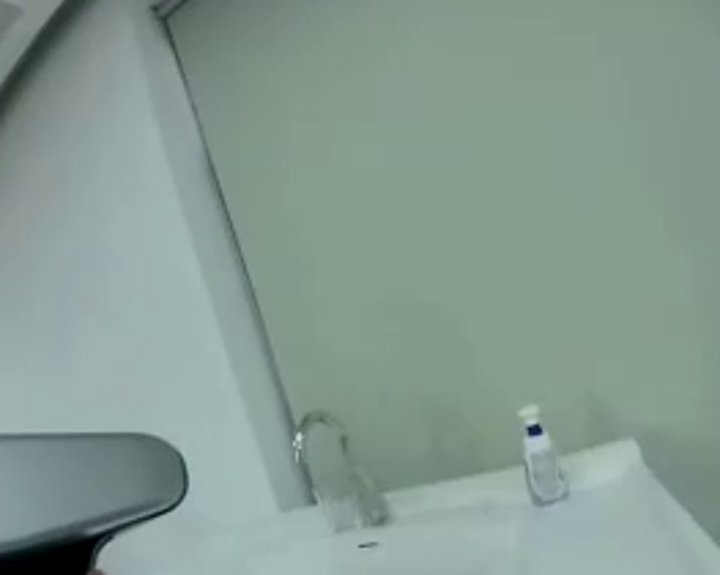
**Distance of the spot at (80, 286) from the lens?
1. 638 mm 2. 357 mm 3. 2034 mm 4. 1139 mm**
4.

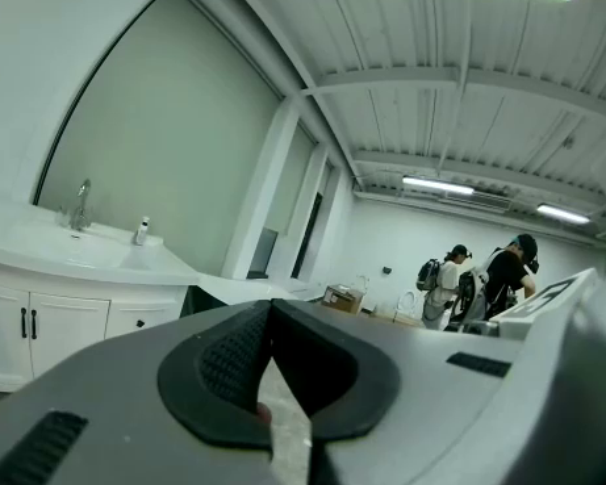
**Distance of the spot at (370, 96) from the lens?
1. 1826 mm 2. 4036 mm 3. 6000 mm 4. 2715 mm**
1.

